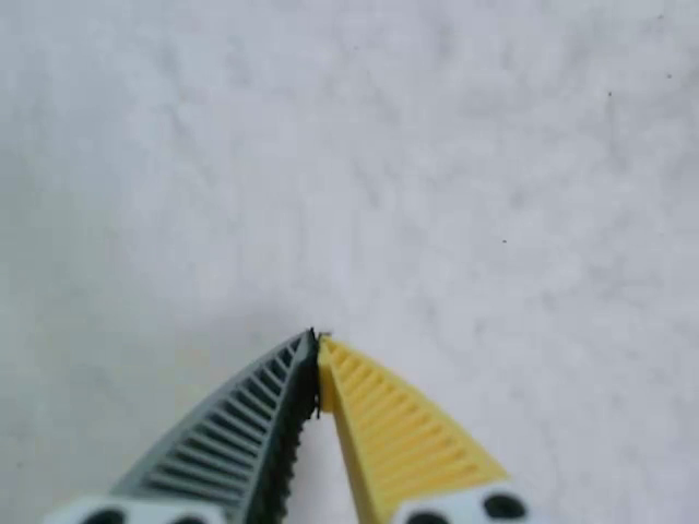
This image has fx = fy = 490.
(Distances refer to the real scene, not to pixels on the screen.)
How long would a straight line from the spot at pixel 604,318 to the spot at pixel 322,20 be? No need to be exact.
126 millimeters
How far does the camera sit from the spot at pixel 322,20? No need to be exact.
161 millimeters
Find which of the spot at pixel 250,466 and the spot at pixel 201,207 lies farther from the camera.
the spot at pixel 201,207
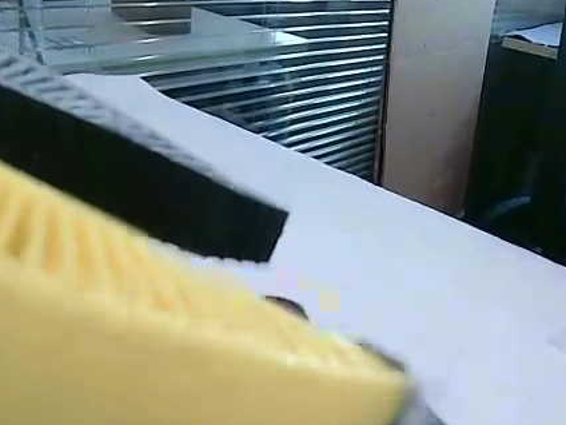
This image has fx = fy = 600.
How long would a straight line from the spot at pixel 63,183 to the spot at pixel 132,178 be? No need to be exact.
11 millimeters
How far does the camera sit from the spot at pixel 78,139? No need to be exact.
103 millimeters
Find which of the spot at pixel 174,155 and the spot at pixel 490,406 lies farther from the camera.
the spot at pixel 490,406
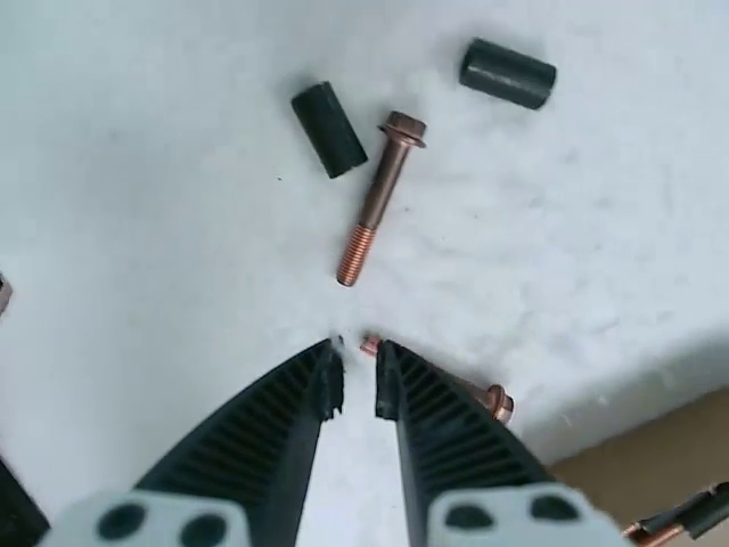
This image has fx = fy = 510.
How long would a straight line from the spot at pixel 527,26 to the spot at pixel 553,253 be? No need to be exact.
95 millimeters
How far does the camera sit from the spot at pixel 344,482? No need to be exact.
258 millimeters
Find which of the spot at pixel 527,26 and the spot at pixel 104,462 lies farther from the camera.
the spot at pixel 104,462
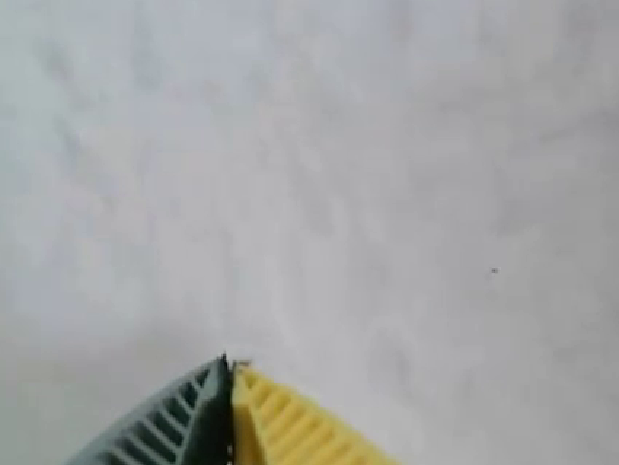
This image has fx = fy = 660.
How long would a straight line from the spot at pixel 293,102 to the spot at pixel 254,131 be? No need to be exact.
12 millimeters
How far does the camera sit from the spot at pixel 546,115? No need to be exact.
158 millimeters
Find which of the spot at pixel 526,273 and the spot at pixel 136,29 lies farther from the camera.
the spot at pixel 136,29
